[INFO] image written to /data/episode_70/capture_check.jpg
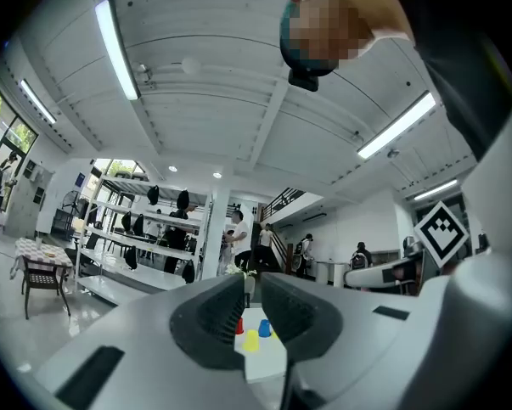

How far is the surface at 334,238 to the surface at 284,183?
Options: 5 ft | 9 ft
9 ft

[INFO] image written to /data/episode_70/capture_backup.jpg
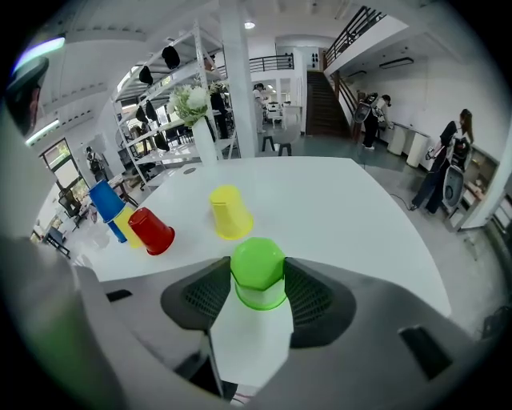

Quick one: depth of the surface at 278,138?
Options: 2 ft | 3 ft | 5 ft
5 ft

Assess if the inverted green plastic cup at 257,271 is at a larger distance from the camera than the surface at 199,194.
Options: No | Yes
No

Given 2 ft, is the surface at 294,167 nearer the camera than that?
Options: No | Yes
Yes

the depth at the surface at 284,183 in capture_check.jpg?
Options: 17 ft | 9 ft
9 ft

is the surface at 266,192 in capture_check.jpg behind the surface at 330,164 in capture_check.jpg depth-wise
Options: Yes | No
Yes

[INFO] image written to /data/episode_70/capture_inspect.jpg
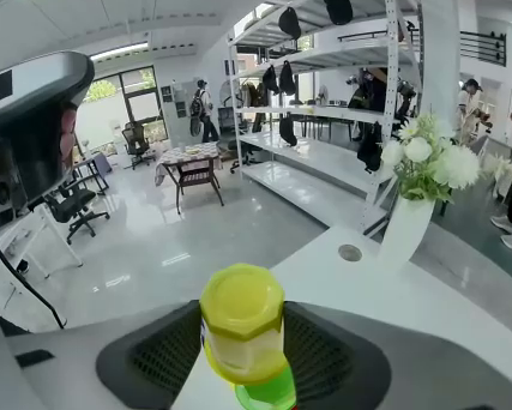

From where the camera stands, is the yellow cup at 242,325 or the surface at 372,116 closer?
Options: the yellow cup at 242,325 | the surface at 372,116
the yellow cup at 242,325

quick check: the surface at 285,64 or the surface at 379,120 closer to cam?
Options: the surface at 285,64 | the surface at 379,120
the surface at 379,120

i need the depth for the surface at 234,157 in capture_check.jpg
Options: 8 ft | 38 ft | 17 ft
8 ft

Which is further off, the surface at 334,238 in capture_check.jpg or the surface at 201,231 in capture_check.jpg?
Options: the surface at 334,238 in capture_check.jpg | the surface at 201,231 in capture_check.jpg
the surface at 334,238 in capture_check.jpg

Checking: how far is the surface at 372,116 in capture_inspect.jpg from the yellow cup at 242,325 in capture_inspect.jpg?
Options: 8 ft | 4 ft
4 ft

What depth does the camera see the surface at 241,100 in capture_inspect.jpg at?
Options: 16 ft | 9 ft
16 ft

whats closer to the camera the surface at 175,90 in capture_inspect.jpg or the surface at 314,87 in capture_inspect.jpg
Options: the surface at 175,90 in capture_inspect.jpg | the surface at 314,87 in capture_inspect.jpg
the surface at 175,90 in capture_inspect.jpg

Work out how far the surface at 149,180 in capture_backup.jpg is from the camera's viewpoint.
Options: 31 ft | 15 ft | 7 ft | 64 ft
7 ft

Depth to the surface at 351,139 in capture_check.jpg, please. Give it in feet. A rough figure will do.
5 ft

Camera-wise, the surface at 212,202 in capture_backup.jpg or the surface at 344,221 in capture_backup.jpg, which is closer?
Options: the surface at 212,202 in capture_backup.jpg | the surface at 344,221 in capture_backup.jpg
the surface at 212,202 in capture_backup.jpg

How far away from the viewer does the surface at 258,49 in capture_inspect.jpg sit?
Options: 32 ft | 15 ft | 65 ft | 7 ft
15 ft

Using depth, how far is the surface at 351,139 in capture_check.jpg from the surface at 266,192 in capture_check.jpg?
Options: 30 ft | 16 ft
16 ft

